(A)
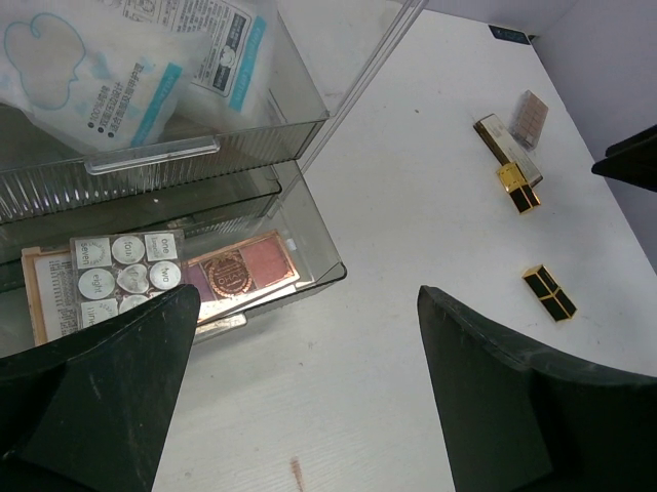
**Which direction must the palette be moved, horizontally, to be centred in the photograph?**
right

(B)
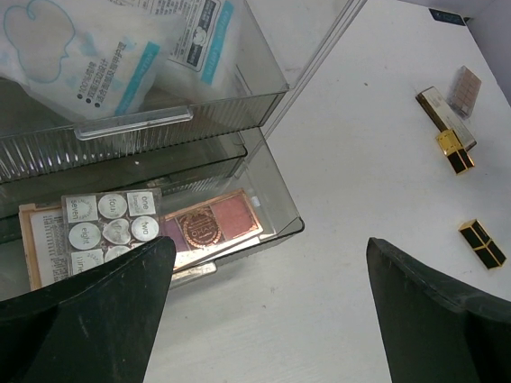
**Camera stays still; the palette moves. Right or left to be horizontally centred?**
right

